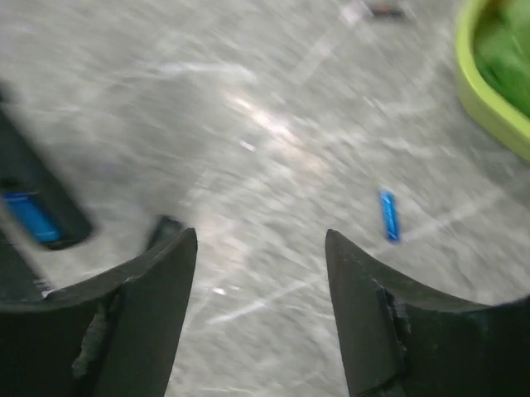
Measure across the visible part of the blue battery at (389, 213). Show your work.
Actual size ≈ 4.5 cm
Endpoints: (386, 191), (394, 241)
Size in the image = √((394 - 386)² + (241 - 191)²) = 51 px
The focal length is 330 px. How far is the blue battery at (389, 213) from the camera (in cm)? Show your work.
Depth = focal length · actual size / size in the image = 330 · 4.5 / 51 = 29.1 cm
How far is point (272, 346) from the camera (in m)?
0.296
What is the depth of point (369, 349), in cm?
8.3
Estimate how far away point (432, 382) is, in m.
0.057
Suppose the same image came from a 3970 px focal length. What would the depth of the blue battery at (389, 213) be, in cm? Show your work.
Depth = focal length · actual size / size in the image = 3970 · 4.5 / 51 = 350.3 cm
